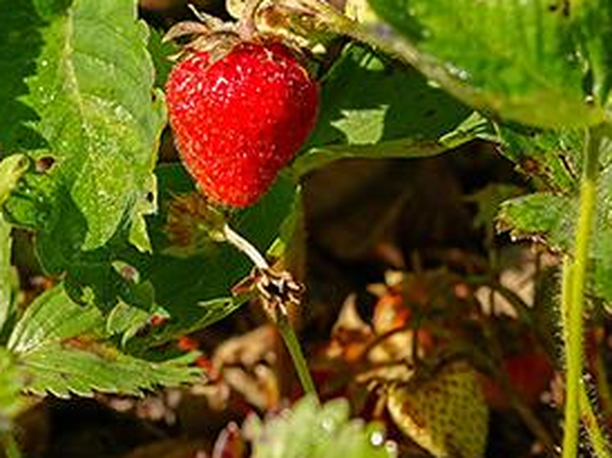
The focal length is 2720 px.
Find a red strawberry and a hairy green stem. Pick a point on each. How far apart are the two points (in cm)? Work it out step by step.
Red strawberry: pixel (240, 117), depth ≈ 41.8 cm
Hairy green stem: pixel (572, 378), depth ≈ 39.6 cm
Difference across the image ≈ 6.2 cm
Depth difference = 41.8 - 39.6 = 2.2 cm
Straight-line distance = √(difference across the image² + depth difference²) = √(6.2² + 2.2²) = 6.6 cm
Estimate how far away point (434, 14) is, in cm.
38.1
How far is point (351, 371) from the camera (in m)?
0.53
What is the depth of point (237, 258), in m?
0.46
